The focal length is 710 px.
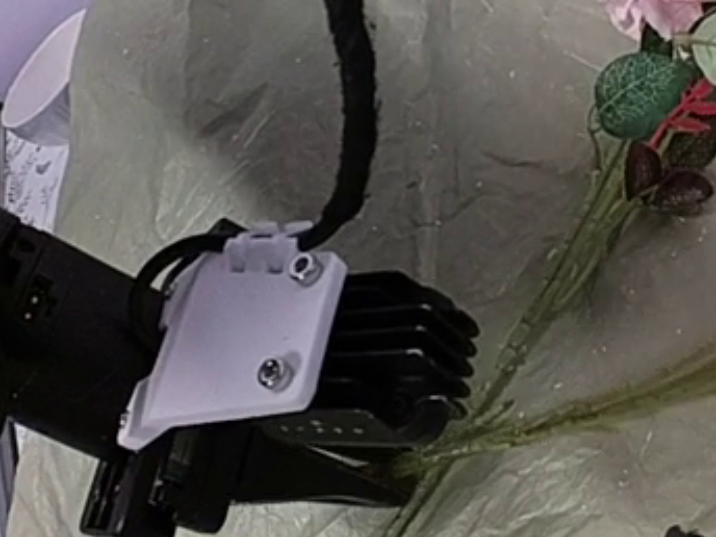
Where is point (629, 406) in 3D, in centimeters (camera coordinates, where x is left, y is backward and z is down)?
(-8.9, -22.0, 4.7)

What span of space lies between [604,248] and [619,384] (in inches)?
2.15

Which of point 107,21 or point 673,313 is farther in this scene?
point 107,21

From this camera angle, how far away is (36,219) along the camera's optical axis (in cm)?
53.2

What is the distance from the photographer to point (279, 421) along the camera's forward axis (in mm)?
153

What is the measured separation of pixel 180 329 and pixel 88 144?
1.008 feet

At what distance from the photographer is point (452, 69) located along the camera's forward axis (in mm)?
338

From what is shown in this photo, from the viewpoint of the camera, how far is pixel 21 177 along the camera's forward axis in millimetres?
589

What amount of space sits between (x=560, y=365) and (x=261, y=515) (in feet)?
0.457

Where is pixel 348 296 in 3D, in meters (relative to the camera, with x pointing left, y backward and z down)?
(0.002, -0.155, 0.006)

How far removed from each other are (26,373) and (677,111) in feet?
0.752

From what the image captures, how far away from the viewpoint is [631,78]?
24.0 centimetres

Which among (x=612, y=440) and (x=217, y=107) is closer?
(x=612, y=440)

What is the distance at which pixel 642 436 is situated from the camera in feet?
0.696

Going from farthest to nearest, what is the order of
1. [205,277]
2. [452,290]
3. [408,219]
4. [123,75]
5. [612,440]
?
[123,75] > [408,219] > [452,290] > [612,440] > [205,277]

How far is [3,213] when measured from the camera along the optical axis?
0.629 feet

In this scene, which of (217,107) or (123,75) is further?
(123,75)

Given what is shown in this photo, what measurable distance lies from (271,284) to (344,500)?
0.330 ft

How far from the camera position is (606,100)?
0.247m

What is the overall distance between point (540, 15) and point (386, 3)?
86mm

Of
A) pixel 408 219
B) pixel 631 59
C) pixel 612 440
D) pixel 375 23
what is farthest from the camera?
pixel 375 23

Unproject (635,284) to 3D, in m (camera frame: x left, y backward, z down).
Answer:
(-0.099, -0.241, 0.006)

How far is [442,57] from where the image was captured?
0.344 metres
